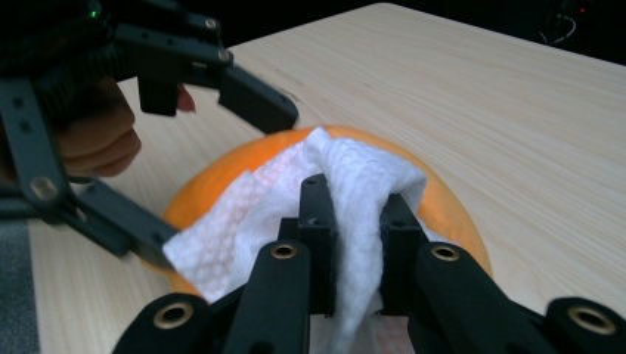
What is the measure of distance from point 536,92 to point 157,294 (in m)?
0.407

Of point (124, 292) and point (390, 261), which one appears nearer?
point (390, 261)

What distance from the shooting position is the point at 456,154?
27.9 cm

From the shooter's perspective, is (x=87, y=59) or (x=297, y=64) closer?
(x=87, y=59)

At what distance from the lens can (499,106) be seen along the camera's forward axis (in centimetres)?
32.9

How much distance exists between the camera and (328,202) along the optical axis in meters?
0.085

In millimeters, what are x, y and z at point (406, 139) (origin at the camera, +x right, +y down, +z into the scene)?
(87, -35, 298)

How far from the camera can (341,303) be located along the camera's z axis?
76 mm

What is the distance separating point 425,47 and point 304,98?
0.682 feet

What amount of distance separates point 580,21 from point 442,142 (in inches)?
62.99

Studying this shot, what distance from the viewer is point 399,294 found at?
0.252ft

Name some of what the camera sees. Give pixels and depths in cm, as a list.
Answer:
- white wipe (355, 183): 8.8 cm

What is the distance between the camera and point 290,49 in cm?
46.6

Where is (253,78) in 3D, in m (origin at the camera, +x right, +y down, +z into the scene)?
(-0.029, -0.049, 0.159)

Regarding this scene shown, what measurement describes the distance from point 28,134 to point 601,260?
0.974 ft

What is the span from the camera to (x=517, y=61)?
0.402m

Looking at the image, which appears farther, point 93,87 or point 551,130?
point 551,130

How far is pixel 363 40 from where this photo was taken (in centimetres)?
47.6
